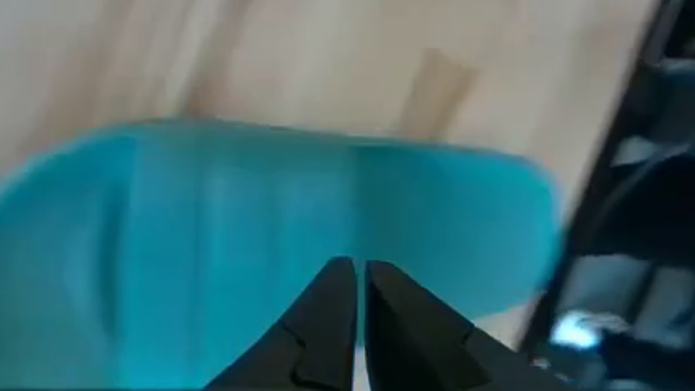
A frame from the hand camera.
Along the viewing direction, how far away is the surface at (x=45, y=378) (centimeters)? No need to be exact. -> 18 centimeters
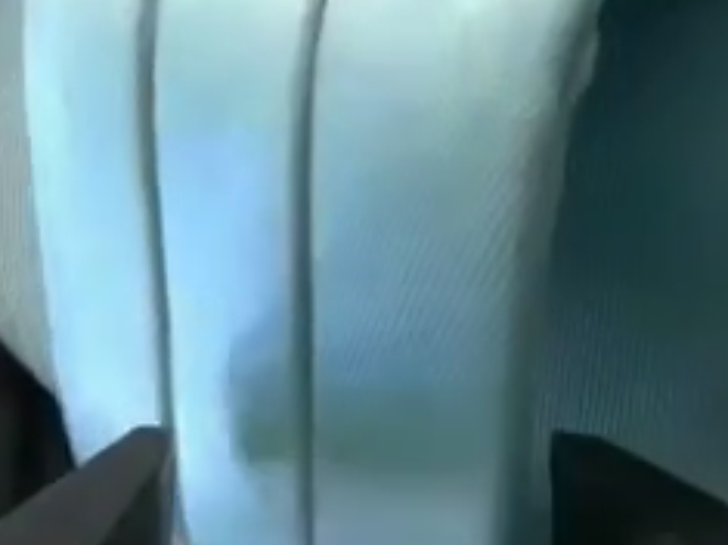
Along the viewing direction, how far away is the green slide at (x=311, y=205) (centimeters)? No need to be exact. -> 9 centimeters
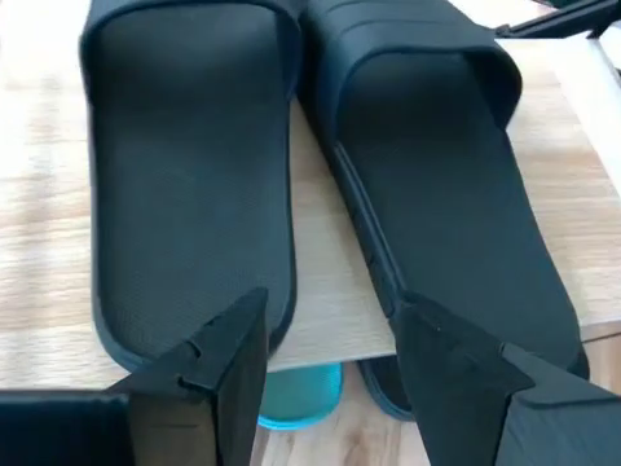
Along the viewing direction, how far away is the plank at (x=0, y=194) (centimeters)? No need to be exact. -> 19 centimeters
